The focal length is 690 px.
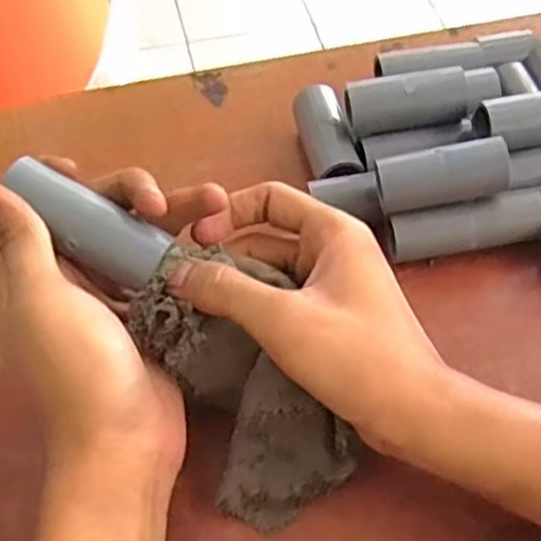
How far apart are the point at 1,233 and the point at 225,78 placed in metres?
0.242

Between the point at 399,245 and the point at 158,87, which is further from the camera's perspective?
the point at 158,87

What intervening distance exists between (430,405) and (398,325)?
39 millimetres

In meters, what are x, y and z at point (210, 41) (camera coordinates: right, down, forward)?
(-0.123, -0.505, 1.679)

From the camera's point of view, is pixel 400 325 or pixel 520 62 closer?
pixel 400 325

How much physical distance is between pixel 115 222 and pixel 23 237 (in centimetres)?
3.8

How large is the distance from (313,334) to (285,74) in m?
0.262

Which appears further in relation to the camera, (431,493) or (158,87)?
(158,87)

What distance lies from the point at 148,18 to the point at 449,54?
141.7 centimetres

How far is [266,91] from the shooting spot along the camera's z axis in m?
0.479

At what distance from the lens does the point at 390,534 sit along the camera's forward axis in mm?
300

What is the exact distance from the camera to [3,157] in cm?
46.5

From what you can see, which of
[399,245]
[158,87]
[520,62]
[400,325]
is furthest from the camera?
[158,87]

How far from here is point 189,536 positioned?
31.1cm

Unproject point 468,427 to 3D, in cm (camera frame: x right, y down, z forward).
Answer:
(7.7, 6.1, 25.5)

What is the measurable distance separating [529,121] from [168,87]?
23.9 cm

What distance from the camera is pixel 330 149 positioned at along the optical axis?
41.2cm

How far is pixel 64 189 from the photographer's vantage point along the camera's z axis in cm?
30.6

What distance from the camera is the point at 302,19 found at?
169.6 cm

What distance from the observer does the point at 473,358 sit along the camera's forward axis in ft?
1.151

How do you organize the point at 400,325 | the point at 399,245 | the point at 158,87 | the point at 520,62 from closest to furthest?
the point at 400,325, the point at 399,245, the point at 520,62, the point at 158,87

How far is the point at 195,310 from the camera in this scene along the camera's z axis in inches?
11.71

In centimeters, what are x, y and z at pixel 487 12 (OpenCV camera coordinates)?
(53.2, -62.1, 172.0)
